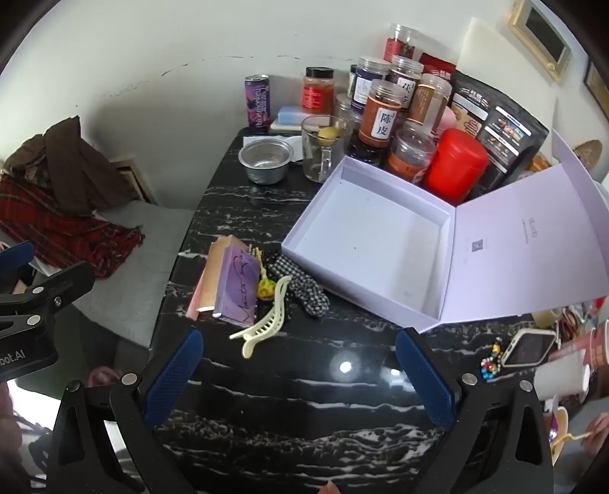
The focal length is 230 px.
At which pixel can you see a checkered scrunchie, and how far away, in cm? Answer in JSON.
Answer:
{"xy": [305, 285], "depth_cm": 29.2}

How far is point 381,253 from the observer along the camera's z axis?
350 millimetres

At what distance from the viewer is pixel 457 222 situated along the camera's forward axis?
0.317 metres

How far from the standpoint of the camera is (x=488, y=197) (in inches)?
10.92

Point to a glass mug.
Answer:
[324,148]

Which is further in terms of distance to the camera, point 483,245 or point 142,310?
point 142,310

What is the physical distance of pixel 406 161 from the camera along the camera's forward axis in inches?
14.23

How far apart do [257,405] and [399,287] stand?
25.3cm

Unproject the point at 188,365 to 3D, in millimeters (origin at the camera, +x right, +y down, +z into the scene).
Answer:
(-49, 47, 87)

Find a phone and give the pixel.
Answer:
(529,348)

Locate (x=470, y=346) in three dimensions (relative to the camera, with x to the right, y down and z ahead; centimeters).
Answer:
(26.8, 13.8, 27.8)

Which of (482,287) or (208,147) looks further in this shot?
(208,147)

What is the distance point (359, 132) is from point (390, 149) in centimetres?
6.6

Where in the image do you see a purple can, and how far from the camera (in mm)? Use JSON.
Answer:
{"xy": [258, 103], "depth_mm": 440}

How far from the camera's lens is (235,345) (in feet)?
0.915

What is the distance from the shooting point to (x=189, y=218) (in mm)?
731

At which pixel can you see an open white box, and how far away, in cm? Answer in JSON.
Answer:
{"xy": [373, 243], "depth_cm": 35.8}

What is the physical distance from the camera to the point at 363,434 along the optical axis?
22.5 cm

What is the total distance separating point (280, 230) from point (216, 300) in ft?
0.540

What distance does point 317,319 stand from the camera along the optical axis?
30.1cm

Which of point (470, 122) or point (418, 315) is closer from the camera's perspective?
point (418, 315)

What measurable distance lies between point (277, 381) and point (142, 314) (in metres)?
0.524

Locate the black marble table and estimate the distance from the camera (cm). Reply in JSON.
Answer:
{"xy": [289, 403], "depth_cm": 24.6}
